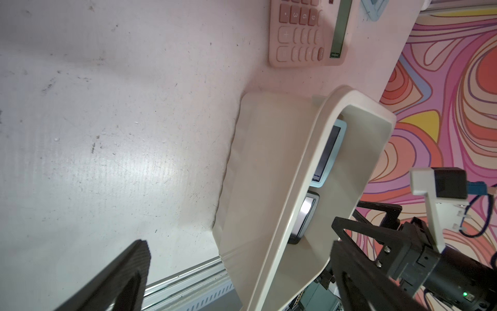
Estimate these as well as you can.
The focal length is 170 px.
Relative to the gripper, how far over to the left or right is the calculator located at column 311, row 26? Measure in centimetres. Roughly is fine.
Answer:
Roughly 9 cm right.
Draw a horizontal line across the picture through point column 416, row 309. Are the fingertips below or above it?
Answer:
The fingertips appear above point column 416, row 309 in the picture.
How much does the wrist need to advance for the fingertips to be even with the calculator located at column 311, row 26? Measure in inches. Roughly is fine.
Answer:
It's 9 in.
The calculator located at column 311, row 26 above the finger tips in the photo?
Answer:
Yes.
